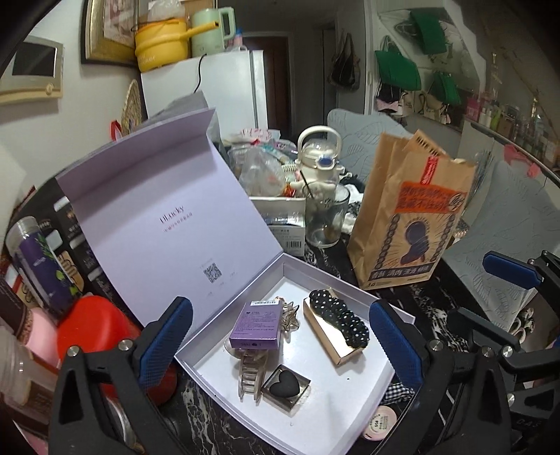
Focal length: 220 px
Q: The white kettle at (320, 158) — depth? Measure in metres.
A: approximately 0.409 metres
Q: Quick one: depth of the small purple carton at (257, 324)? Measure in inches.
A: approximately 8.8 inches
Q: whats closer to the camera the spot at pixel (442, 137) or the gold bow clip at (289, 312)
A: the gold bow clip at (289, 312)
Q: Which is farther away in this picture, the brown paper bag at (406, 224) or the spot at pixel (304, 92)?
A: the spot at pixel (304, 92)
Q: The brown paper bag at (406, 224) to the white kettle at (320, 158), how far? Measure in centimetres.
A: approximately 22.8 centimetres
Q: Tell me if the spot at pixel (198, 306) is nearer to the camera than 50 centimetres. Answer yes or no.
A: yes
